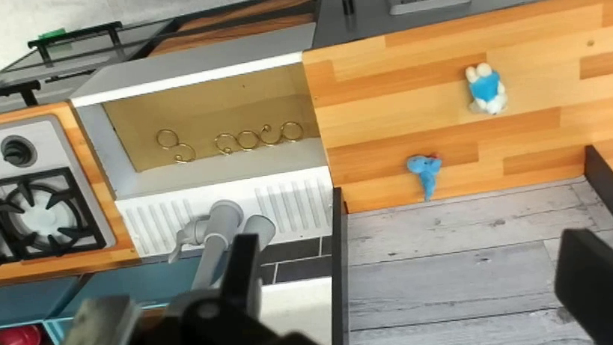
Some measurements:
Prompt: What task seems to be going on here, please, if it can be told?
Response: Unclear; the gripper isn't visibly holding anything

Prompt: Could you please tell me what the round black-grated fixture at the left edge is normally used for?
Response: Heating pots and pans

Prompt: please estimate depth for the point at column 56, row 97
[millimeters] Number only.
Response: 792

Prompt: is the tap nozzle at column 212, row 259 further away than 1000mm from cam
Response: no

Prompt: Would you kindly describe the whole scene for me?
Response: This looks like a toy kitchen seen from above, with a stove burner on the left, a grey tap near the middle and a white-framed shelf holding gold-coloured hooks. On the right, two small toys with blue on them rest on a wood-patterned surface beside a grey plank-patterned area. Dark gripper fingers reach in from the bottom and right edges.

